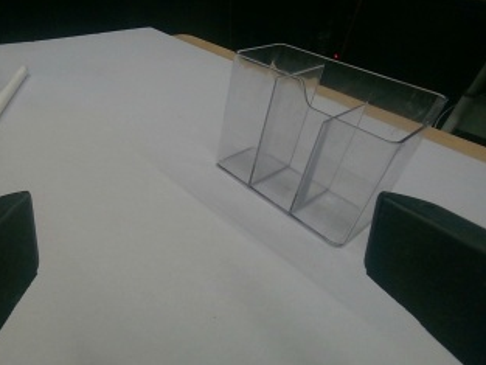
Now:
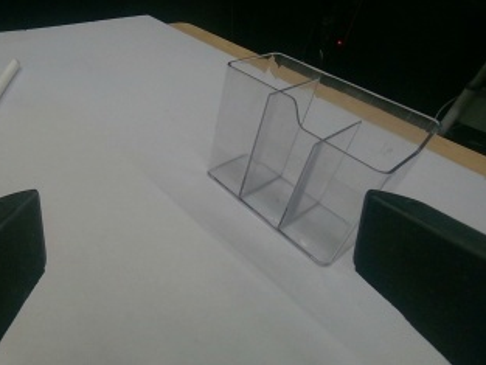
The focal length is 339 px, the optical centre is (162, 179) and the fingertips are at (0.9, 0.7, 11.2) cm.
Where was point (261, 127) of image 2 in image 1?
[268, 116]
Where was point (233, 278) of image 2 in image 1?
[248, 260]
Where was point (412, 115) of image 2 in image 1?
[416, 93]
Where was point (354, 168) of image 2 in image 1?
[365, 141]
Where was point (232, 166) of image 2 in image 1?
[240, 158]
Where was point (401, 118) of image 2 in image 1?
[405, 100]
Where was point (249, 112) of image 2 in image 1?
[256, 99]
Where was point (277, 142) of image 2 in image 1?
[283, 134]
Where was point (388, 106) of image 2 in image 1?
[393, 87]
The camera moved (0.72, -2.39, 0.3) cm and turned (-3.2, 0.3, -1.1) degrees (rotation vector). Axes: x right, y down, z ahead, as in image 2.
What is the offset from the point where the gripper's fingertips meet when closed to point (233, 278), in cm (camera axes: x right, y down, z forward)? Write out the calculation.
Same point in image 1: (248, 260)
Lens distortion: small
Without the rotation = (248, 260) rotated by (3.2, -0.3, 1.1) degrees = (244, 242)
Shift in y = 242 − 278 = -36 px
Pixels from centre = 242 − 179 = 63 px
Depth = (focal length × move down − pixels from centre × move ahead) ÷ shift = (339 × (-2.39) − 63 × 0.3) ÷ (-36) = (-810.21 − 18.9) ÷ (-36) = -829.11 ÷ (-36) = 23.0 cm
Right of the camera = (x − centre x) × depth ÷ focal length = (233 − 162) × 23.0 ÷ 339 = 4.8 cm
Down from the camera = (y − centre y) × depth ÷ focal length = (278 − 179) × 23.0 ÷ 339 = 6.7 cm
Offset = (right, down, depth) − fingertips = (4.8, 6.7, 23.0) − (0.9, 0.7, 11.2) = (3.9, 6.0, 11.8) cm
Would closing now pinch that exact spot? no
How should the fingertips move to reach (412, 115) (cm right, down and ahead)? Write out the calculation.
Same point in image 1: (416, 93)
Lens distortion: small
Without the rotation = (416, 93) rotated by (3.2, -0.3, 1.1) degrees = (419, 78)
Shift in y = 78 − 115 = -37 px
Pixels from centre = 78 − 179 = -101 px
Depth = (focal length × move down − pixels from centre × move ahead) ÷ shift = (339 × (-2.39) − (-101) × 0.3) ÷ (-37) = (-810.21 − (-30.3)) ÷ (-37) = -779.91 ÷ (-37) = 21.1 cm
Right of the camera = (x − centre x) × depth ÷ focal length = (412 − 162) × 21.1 ÷ 339 = 15.6 cm
Down from the camera = (y − centre y) × depth ÷ focal length = (115 − 179) × 21.1 ÷ 339 = -4.0 cm
Offset = (right, down, depth) − fingertips = (15.6, -4.0, 21.1) − (0.9, 0.7, 11.2) = (14.7, -4.7, 9.9) cm
Would closing now pinch that exact spot? no
